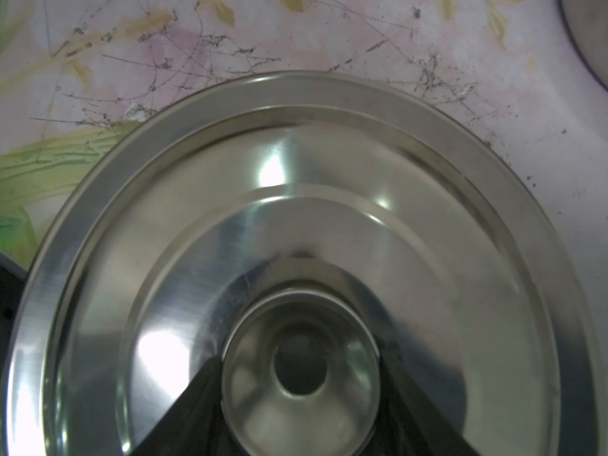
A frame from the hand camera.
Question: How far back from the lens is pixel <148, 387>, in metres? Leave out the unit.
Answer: 0.116

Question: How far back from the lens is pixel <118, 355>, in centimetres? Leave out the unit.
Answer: 12.1

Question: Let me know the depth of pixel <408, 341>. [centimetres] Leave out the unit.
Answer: 11.5

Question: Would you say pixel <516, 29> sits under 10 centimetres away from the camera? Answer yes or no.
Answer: No

